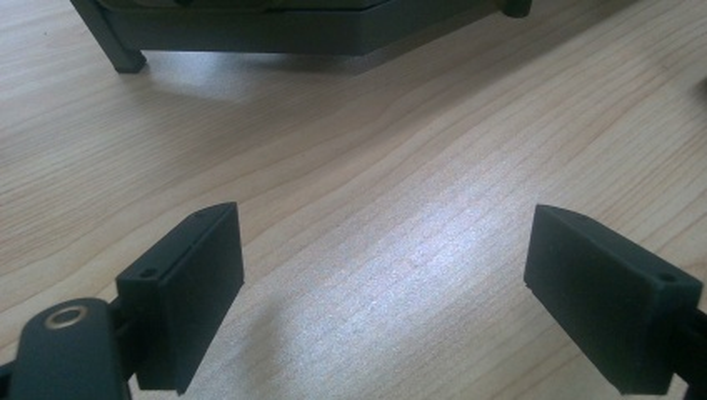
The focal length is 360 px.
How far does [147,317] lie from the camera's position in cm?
6.5

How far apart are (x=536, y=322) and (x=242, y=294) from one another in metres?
0.100

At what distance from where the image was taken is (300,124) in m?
0.183

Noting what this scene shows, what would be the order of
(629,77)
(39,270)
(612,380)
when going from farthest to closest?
(629,77) > (39,270) > (612,380)

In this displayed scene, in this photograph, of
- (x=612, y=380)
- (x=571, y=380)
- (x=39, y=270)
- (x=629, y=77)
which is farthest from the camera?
(x=629, y=77)

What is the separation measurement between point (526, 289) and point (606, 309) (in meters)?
0.054

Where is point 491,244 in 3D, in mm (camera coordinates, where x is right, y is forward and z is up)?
(52, 137, -16)

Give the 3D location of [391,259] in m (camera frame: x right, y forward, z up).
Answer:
(0.014, 0.134, -0.022)

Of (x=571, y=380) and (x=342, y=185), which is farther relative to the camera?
(x=342, y=185)

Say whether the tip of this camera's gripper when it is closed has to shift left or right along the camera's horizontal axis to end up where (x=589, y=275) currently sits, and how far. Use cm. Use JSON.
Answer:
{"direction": "right", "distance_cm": 4.0}

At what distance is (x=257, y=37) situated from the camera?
0.592ft

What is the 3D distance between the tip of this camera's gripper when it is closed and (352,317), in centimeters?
3.4

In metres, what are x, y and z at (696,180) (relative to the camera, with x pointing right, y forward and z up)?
(0.145, 0.152, 0.008)

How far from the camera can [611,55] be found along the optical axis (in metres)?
0.213

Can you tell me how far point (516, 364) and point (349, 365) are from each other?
2.01 inches

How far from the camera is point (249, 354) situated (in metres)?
0.115

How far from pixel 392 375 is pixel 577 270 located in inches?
2.41

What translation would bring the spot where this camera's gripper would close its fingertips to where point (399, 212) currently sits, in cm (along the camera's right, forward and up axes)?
(0.9, 3.4, 0.3)

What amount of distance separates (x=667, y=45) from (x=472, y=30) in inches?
4.52

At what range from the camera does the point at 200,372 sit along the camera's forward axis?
0.111 m

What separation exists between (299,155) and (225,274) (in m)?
0.090

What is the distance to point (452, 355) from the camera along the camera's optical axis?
0.113 m

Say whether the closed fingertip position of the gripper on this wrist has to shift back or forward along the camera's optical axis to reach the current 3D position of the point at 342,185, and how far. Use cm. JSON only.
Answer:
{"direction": "forward", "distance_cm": 4.3}

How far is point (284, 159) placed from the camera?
16.8cm

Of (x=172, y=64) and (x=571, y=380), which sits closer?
(x=571, y=380)

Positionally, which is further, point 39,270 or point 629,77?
point 629,77

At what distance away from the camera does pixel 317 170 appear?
16.3cm
